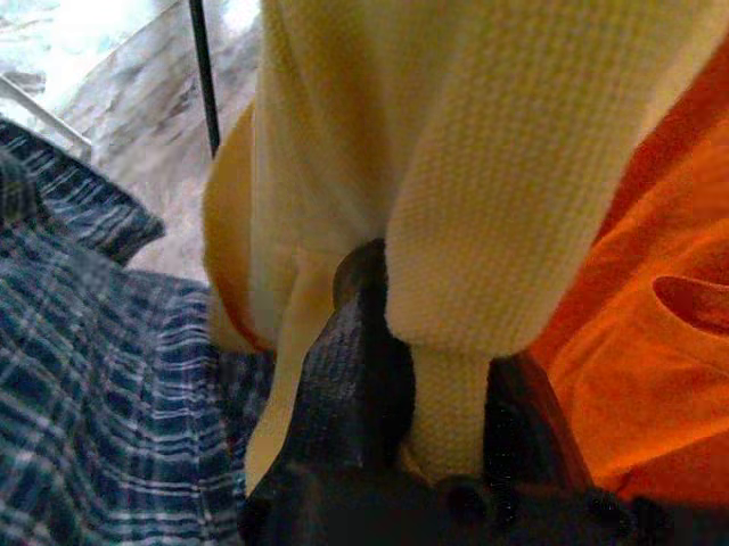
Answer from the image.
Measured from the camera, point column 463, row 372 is 5.6 cm away.
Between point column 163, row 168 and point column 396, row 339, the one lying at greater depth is point column 163, row 168.
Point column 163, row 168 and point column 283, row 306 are 78.8 cm apart.
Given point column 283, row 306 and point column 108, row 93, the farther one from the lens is point column 108, row 93.
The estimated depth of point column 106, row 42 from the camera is 92.8 cm.
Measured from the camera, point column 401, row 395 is 5.7 cm away.
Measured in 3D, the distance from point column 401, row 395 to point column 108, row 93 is 101.9 cm.
